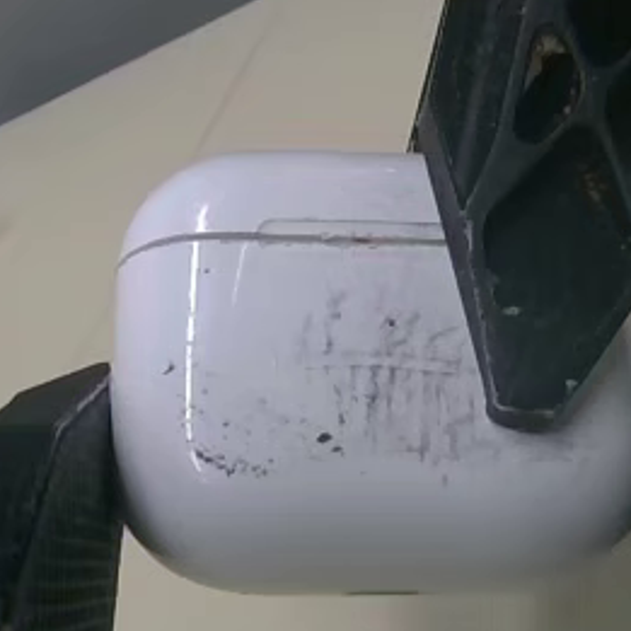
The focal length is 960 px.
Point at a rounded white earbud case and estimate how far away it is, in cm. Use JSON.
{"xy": [310, 446], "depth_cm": 8.3}
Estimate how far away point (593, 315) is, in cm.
8.3
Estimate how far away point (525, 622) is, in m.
0.189
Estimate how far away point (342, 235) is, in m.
0.091
